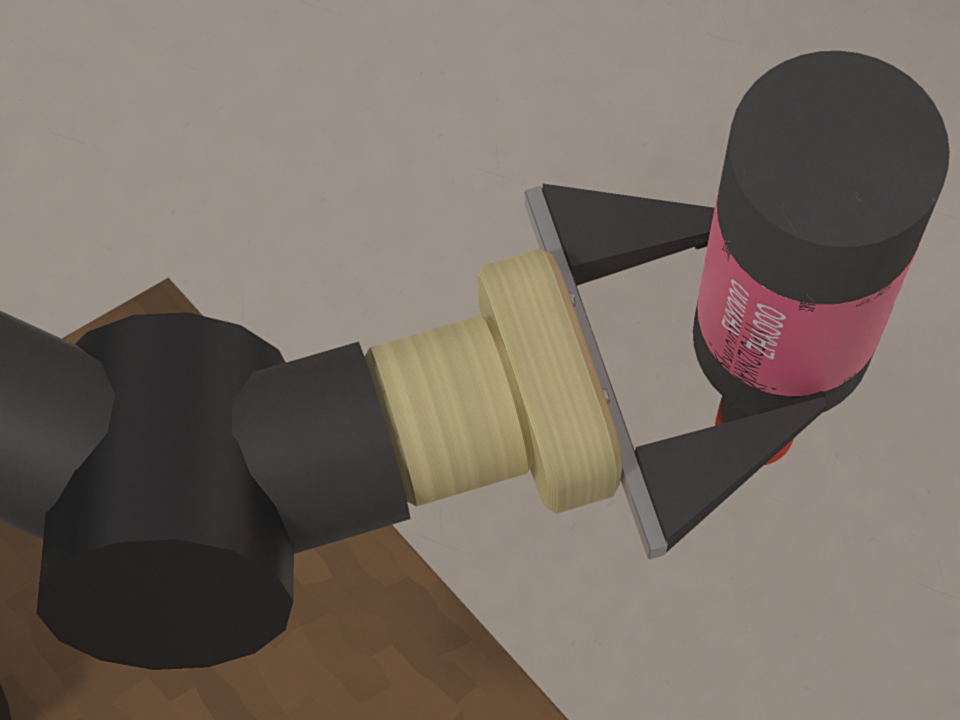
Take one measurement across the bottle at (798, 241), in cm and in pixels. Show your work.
True span ≈ 5.8 cm
Edges: (712, 224), (911, 263)
Apparent span = √((911 − 712)² + (263 − 224)²) = 203 px
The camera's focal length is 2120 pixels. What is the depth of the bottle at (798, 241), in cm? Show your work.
Distance = focal length × true span / apparent span = 2120 × 5.8 / 203 = 60.6 cm
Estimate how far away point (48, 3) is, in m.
2.452
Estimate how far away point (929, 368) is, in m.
2.127
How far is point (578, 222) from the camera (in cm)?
69.0
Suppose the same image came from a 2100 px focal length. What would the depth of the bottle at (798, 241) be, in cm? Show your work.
Distance = focal length × true span / apparent span = 2100 × 5.8 / 203 = 60.0 cm
